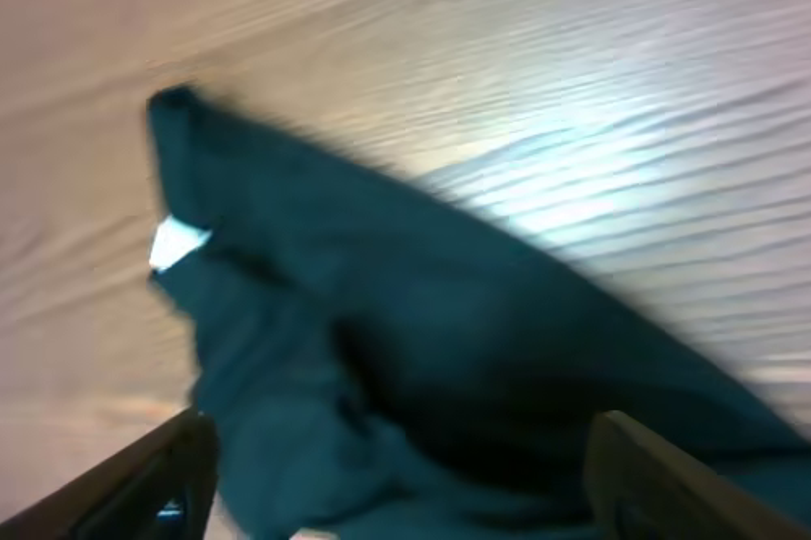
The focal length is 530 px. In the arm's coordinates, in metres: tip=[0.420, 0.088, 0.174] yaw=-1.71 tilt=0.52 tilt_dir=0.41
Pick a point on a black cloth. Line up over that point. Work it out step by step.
Black cloth: pixel (417, 354)
Where the gripper would land: (503, 317)
Offset right in the picture ≈ -0.044 m
Offset up in the picture ≈ -0.021 m
Picture right, in the arm's axes = (cos(yaw), sin(yaw)) = (cos(-1.71), sin(-1.71)) = (-0.139, -0.990)
Picture up, in the arm's axes = (-sin(yaw), cos(yaw)) = (0.990, -0.139)
Move = offset right · picture right + offset up · picture up = -0.044 · (-0.139, -0.990) + (-0.021) · (0.990, -0.139) = (-0.015, 0.046) m
Goal = tip + move = (0.420, 0.088) + (-0.015, 0.046) = (0.405, 0.134) m
Length of the move = √((-0.015)² + 0.046²) = 0.048 m
Lined up to begin with (within 0.02 m)? 0.048 ≥ 0.02, so no
